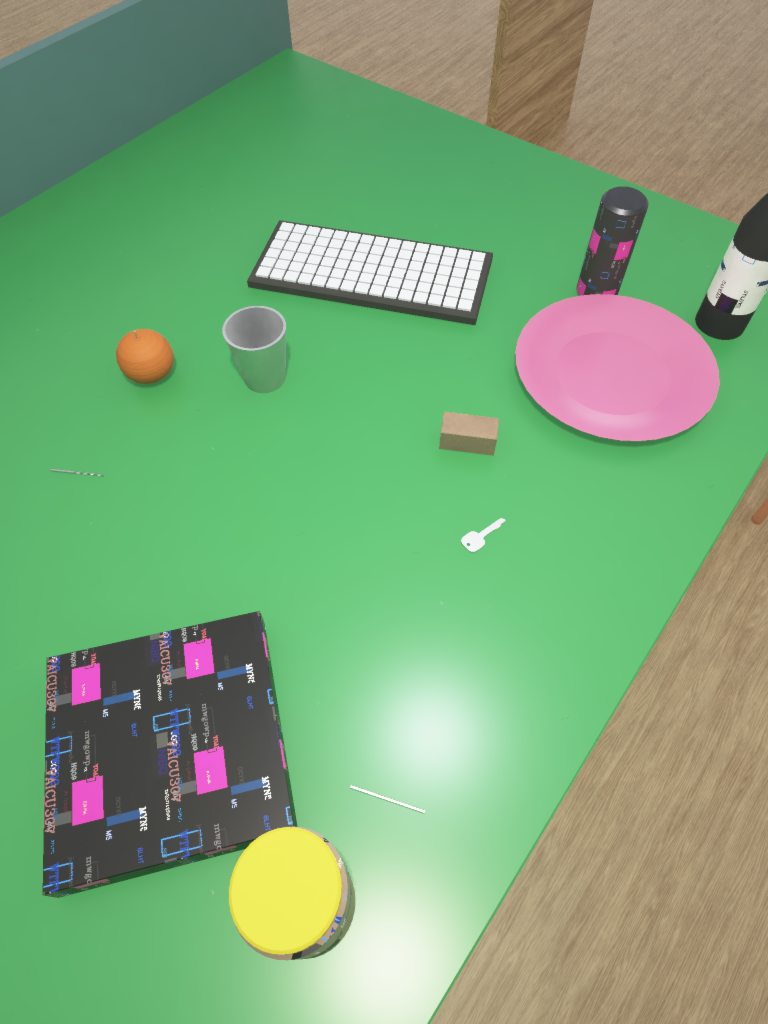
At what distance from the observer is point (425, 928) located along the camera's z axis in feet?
1.736

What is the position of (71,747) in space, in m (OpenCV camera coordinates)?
(-0.256, 0.193, 0.573)

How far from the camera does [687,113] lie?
2.776 m

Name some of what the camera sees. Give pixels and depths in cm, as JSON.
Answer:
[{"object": "cup", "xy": [257, 333], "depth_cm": 80.7}]

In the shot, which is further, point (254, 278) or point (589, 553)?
point (254, 278)

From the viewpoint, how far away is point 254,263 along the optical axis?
37.09 inches

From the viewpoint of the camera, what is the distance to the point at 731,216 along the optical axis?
7.948ft

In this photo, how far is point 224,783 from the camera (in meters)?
0.557

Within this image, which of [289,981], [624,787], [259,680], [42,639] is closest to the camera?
[289,981]

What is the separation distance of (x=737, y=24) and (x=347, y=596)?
12.351ft

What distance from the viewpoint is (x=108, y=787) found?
1.824 ft

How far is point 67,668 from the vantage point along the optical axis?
609mm

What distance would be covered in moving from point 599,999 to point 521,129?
2537 mm

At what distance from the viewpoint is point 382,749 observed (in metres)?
0.600

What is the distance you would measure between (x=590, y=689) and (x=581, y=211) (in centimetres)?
70.3

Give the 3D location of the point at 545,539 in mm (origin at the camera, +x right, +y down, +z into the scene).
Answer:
(164, 28, 710)

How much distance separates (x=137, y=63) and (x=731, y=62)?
2964 mm
